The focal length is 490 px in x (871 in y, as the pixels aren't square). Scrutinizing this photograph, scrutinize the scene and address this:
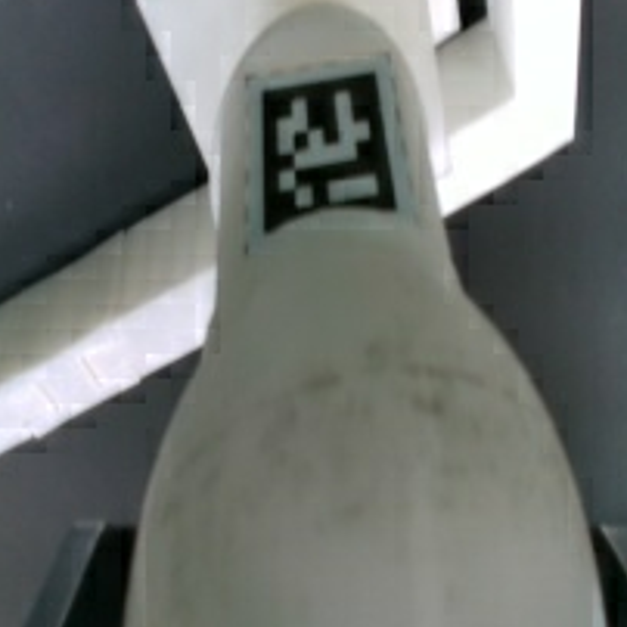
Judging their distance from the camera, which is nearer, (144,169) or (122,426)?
(144,169)

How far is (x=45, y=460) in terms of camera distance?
0.888 feet

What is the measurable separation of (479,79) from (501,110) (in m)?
0.011

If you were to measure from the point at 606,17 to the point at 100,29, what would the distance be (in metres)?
0.187

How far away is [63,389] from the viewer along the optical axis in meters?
0.201

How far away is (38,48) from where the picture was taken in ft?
0.566

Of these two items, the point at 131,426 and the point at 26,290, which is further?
the point at 131,426

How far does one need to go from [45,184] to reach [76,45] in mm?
41

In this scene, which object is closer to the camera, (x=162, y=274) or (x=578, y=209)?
(x=162, y=274)

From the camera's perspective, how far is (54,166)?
19.3cm

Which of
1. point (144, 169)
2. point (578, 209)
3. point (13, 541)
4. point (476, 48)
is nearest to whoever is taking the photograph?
point (476, 48)

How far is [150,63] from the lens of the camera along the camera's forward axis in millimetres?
178

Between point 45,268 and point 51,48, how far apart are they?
62 mm

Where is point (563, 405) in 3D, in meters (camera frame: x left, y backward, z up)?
(-0.150, -0.292, -0.031)

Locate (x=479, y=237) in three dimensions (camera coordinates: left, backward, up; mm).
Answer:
(-78, -228, 20)

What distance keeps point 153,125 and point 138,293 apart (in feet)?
0.120

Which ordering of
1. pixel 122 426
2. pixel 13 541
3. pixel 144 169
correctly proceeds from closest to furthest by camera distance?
1. pixel 144 169
2. pixel 122 426
3. pixel 13 541

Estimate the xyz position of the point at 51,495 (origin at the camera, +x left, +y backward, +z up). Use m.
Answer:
(0.149, -0.284, -0.058)

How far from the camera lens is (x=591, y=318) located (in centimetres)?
26.0

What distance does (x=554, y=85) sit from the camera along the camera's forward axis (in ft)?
0.523

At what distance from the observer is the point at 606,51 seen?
0.628 ft

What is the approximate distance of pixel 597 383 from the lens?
286 mm

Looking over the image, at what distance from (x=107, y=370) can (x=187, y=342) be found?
34mm
